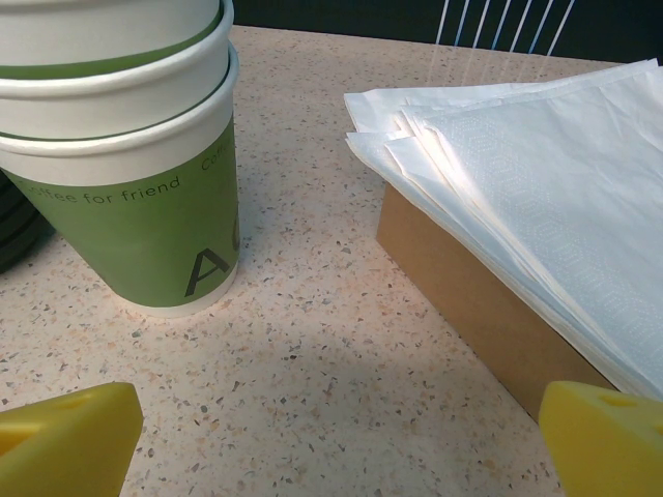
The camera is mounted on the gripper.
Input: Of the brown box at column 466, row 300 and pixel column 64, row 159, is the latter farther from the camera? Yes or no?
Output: No.
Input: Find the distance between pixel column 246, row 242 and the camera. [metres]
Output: 0.228 metres.
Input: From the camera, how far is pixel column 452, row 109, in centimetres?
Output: 19.4 centimetres.
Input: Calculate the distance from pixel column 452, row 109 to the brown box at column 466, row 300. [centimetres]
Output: 9.2 centimetres.
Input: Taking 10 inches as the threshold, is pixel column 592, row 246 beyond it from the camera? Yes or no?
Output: No.
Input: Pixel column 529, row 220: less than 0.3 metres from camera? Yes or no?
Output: Yes.
